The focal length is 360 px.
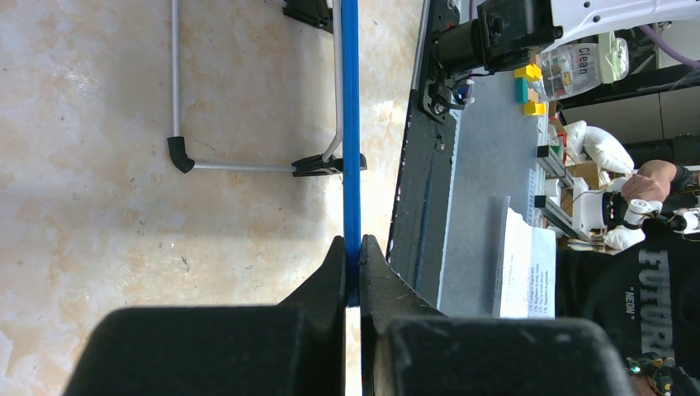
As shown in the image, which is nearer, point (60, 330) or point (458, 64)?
point (60, 330)

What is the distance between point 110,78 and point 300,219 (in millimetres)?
177

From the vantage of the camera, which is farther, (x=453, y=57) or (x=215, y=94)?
(x=453, y=57)

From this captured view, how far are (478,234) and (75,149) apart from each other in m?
0.548

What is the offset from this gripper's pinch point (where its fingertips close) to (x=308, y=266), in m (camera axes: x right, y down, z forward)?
(-0.044, 0.044, 0.185)

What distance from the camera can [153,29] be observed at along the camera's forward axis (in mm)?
239

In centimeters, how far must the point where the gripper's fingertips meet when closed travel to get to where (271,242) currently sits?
17.3

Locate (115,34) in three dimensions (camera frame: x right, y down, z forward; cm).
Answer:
(-15.1, -10.4, 22.3)

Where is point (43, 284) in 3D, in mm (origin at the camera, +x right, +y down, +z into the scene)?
(-172, 47, 194)

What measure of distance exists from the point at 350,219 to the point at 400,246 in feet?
1.042

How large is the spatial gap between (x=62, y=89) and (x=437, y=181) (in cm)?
41.9

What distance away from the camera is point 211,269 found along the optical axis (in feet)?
0.869

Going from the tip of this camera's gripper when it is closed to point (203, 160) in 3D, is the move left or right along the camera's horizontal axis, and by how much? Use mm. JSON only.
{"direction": "left", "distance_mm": 112}

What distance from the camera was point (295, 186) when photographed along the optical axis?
325 mm

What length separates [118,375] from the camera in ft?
0.099

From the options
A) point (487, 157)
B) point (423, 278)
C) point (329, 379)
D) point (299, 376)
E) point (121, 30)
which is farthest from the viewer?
point (487, 157)

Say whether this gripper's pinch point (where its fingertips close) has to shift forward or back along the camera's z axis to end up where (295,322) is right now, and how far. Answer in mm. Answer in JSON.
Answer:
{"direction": "back", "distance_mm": 115}

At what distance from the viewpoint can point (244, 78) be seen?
28.9cm

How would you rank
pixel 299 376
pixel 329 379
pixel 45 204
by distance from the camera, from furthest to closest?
pixel 45 204 > pixel 329 379 > pixel 299 376

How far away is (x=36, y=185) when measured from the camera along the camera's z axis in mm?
193

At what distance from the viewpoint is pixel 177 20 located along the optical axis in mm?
249

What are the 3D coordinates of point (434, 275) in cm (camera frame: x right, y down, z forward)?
(10.9, 10.6, 49.0)

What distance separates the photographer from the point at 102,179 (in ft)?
0.709

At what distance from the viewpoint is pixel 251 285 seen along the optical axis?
0.289 meters

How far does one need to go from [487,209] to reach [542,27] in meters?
0.315

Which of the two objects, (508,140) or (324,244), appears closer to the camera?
(324,244)

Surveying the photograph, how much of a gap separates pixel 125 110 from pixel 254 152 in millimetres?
95
